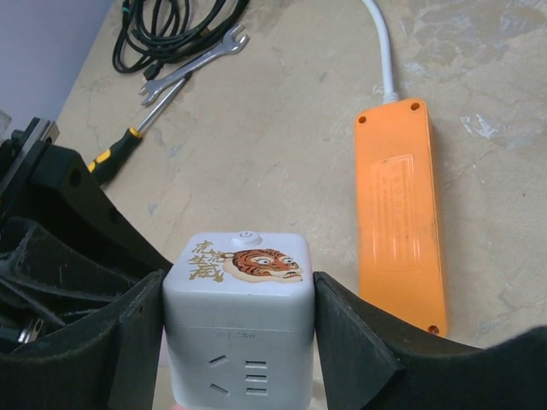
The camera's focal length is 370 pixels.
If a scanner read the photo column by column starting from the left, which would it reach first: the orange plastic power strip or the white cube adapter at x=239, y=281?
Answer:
The white cube adapter.
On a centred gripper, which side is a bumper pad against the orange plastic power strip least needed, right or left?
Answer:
Left.
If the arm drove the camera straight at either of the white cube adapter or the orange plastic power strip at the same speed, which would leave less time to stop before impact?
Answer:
The white cube adapter.
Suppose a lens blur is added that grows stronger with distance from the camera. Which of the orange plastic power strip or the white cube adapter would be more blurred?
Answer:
The orange plastic power strip.
